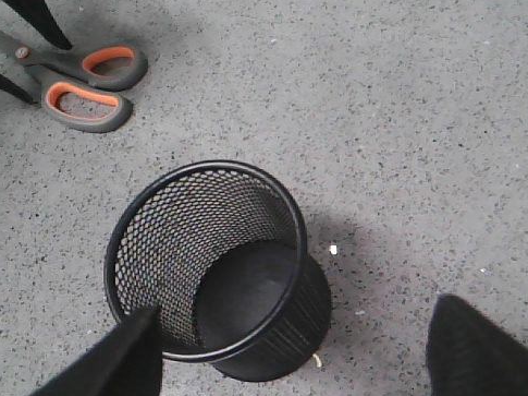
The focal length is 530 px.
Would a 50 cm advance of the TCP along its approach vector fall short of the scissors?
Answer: No
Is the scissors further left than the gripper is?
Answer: Yes
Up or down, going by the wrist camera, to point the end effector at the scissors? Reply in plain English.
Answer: Should be up.
